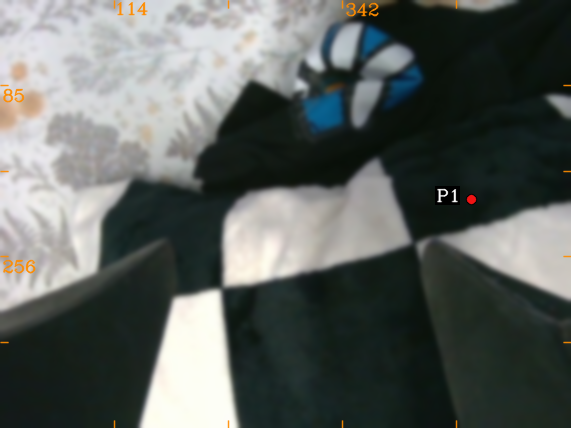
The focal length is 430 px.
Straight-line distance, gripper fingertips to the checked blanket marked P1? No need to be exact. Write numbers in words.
seventeen centimetres
